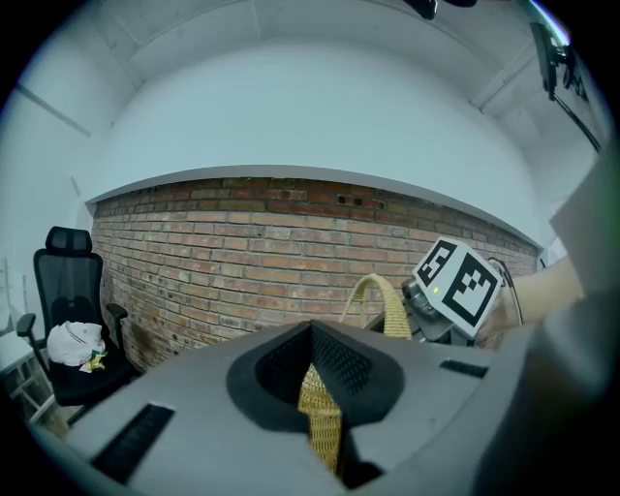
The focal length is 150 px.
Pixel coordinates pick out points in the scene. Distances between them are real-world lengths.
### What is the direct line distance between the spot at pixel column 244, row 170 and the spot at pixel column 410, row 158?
69.1 cm.

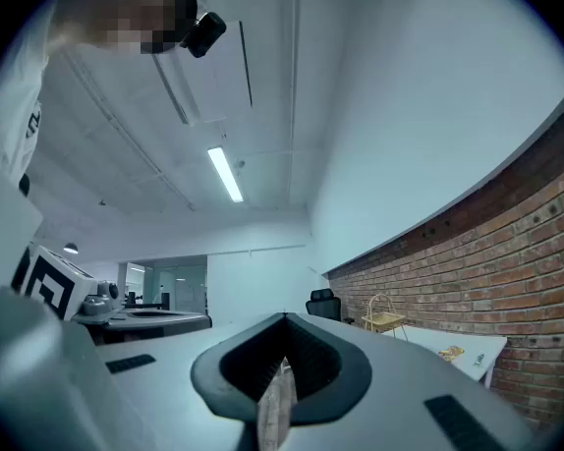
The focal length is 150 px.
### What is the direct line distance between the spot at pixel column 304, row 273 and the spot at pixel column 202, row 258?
237.0 cm.

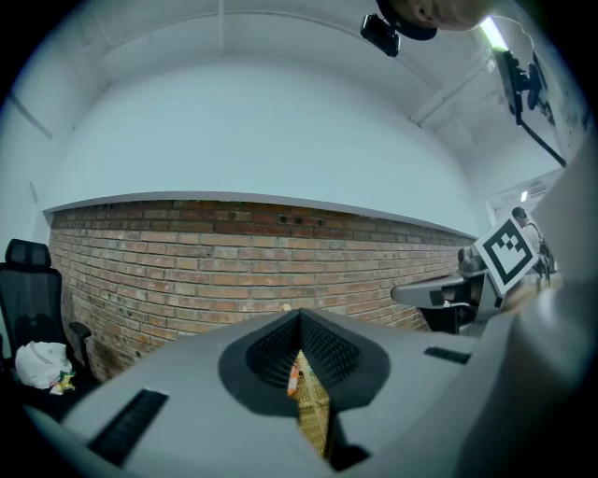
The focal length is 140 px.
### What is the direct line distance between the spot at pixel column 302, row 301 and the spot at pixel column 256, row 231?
39.6 cm.

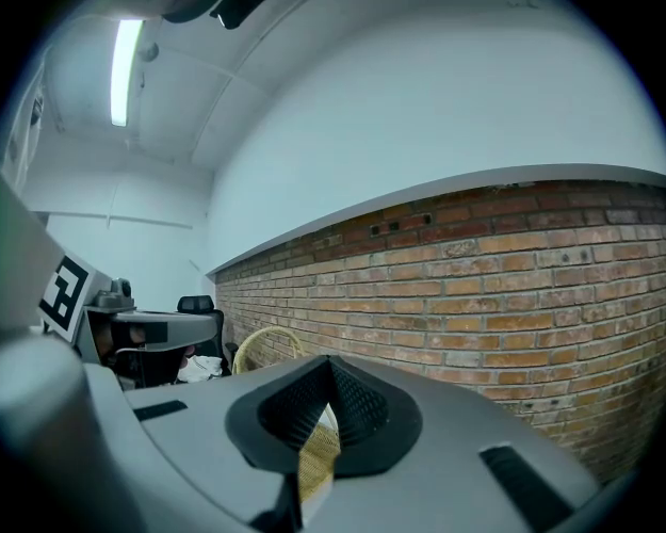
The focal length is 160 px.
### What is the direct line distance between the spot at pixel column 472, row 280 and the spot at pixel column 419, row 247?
20.1 cm.

